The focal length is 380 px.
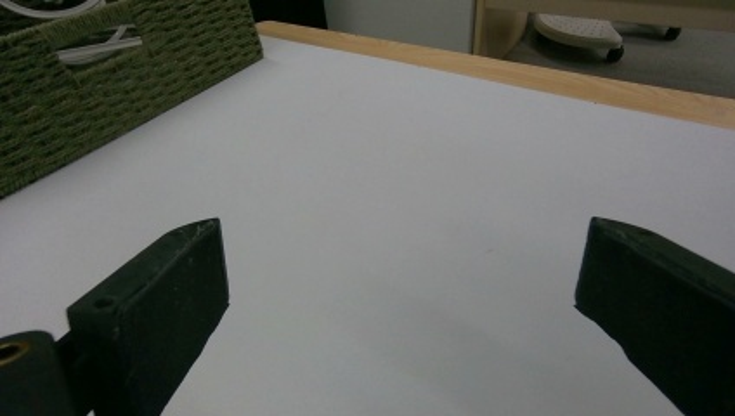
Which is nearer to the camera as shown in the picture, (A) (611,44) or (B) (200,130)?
(B) (200,130)

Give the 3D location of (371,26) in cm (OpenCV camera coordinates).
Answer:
(2.6, -79.0, 162.5)

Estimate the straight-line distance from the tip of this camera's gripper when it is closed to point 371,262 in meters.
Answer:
0.152

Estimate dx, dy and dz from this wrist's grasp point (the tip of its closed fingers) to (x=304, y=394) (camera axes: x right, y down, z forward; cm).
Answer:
(-4.3, 9.3, 9.2)

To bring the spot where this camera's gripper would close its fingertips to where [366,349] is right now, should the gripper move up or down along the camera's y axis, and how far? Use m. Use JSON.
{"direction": "down", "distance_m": 0.073}

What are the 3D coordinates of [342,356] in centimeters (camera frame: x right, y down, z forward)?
(-1.4, 8.5, 21.7)

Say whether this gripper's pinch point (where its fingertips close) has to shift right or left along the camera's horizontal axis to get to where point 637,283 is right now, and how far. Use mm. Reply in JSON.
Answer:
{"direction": "right", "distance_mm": 46}

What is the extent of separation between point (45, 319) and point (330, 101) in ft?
1.036

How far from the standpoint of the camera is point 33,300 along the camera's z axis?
10.66 inches

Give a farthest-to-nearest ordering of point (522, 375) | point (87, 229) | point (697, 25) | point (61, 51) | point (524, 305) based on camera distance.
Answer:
point (697, 25) → point (61, 51) → point (87, 229) → point (524, 305) → point (522, 375)

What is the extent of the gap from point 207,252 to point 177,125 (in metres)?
0.403

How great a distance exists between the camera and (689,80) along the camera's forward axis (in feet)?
4.631

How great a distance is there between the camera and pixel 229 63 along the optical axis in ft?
1.623

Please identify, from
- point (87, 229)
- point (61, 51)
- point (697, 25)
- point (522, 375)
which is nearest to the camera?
point (522, 375)

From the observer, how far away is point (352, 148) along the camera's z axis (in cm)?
35.7

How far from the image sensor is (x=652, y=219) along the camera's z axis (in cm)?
25.9

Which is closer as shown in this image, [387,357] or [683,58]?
[387,357]

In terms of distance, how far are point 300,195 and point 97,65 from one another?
0.878 ft

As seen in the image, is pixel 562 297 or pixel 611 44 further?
pixel 611 44

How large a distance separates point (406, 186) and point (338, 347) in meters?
0.145

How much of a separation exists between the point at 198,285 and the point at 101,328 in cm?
2.2

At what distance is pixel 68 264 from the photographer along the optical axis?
0.292 metres

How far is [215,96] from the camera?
0.467m

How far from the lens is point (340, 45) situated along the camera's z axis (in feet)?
1.837

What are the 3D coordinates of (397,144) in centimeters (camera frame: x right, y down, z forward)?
(3.0, -6.0, 35.4)

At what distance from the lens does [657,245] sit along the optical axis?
0.076m

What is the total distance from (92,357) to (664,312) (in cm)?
10.0
